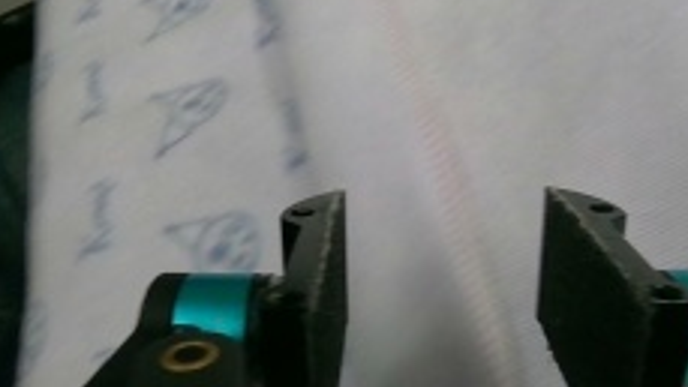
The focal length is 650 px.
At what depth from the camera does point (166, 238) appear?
17.0cm

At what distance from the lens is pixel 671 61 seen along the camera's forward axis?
14.8 cm

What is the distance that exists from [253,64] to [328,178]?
53mm

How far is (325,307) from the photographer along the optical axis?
82 millimetres

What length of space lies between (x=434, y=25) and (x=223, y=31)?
6.9 cm

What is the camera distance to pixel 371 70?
0.582ft

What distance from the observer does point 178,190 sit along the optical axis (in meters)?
0.177

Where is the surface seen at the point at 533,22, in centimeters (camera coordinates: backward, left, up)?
(-16.8, -4.9, 4.4)

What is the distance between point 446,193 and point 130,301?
8.2 centimetres

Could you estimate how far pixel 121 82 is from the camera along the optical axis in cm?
21.1

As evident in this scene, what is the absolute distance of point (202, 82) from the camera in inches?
7.80

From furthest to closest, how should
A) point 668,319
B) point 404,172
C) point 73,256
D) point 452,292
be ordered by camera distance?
point 73,256, point 404,172, point 452,292, point 668,319

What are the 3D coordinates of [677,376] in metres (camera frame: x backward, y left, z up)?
(-0.069, -0.037, -0.020)

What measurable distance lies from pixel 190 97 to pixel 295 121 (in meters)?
0.039

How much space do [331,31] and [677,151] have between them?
3.95 inches

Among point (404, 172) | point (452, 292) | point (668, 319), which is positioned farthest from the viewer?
point (404, 172)

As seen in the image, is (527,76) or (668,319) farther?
(527,76)

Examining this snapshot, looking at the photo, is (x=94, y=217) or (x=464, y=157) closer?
(x=464, y=157)

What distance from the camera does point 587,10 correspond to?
16.4 centimetres

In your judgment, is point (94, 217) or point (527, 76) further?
point (94, 217)

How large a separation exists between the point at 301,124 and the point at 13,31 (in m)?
0.291

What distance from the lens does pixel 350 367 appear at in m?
0.134

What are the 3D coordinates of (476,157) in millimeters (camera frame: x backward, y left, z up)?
(-151, -31, 8)
